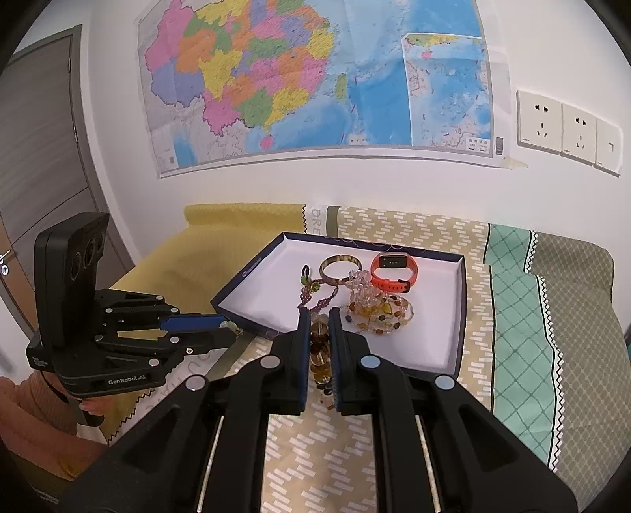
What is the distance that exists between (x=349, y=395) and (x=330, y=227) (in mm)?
400

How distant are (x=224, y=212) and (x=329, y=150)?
0.32 meters

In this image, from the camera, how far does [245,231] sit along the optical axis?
0.53 meters

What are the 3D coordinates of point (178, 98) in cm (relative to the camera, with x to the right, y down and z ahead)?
(-37.3, -41.6, 46.9)

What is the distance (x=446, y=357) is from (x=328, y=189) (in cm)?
34.9

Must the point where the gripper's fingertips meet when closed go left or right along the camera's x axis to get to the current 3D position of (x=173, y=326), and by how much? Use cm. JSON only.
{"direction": "left", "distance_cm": 11.8}

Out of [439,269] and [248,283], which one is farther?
[248,283]

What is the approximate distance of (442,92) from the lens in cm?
26.6

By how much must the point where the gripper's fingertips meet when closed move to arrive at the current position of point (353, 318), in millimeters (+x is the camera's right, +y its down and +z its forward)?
(41, 39, 147)

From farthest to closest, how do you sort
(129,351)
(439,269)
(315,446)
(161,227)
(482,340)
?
(161,227), (439,269), (482,340), (315,446), (129,351)

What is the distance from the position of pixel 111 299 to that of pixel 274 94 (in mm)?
420

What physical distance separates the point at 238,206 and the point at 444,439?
0.58 m

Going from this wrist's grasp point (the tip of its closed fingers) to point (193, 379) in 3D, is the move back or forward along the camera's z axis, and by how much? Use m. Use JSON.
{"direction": "back", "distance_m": 0.063}

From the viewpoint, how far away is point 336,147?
1.297 ft

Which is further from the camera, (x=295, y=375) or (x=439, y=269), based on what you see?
(x=439, y=269)

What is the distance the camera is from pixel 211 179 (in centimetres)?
57.7

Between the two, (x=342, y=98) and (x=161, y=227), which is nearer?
(x=342, y=98)

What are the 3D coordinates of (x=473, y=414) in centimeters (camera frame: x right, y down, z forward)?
(4.7, 4.8, 5.0)

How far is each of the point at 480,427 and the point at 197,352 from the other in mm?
176

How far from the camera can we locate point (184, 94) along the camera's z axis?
1.494ft

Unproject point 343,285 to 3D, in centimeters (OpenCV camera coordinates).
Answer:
(3.5, 4.3, 32.7)

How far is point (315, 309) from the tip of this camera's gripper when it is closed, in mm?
173

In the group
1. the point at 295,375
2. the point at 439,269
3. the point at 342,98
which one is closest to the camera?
the point at 295,375

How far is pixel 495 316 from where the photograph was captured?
225 mm

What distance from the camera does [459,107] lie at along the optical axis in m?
0.27

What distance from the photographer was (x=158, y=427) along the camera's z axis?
4.5 centimetres

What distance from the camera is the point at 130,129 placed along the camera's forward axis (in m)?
0.64
